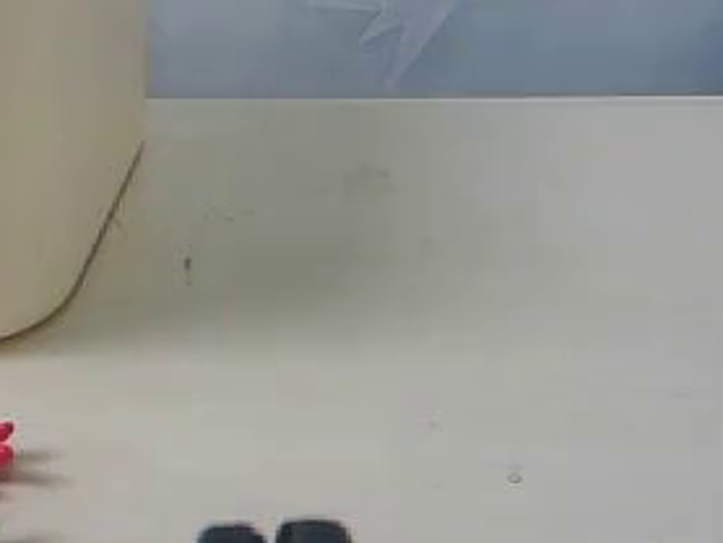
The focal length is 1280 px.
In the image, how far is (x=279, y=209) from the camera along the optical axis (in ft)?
1.920

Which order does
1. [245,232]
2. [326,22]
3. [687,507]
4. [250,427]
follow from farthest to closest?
[326,22], [245,232], [250,427], [687,507]

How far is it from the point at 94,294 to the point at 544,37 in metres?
0.375

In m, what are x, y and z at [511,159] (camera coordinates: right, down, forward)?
(0.072, -0.054, 0.630)

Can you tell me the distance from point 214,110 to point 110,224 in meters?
0.133

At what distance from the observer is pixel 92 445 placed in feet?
1.429

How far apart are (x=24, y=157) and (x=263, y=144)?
204mm

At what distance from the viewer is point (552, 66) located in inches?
31.21

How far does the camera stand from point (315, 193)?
1.969 ft

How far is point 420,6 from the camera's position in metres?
0.777

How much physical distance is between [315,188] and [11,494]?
0.787 ft

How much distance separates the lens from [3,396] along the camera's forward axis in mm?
460

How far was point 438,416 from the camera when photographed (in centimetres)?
45.3

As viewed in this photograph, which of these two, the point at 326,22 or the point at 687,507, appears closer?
the point at 687,507

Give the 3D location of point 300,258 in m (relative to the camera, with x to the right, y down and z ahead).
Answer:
(-0.026, -0.006, 0.546)

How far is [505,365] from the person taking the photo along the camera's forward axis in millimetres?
479

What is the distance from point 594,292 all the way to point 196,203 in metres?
0.186

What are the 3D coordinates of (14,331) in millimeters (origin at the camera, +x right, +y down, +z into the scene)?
(-134, 23, 487)

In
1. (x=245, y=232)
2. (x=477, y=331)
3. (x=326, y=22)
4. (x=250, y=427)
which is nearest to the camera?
(x=250, y=427)

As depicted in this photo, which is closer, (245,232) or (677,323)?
(677,323)

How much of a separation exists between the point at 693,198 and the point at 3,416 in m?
0.325

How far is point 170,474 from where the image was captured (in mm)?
423
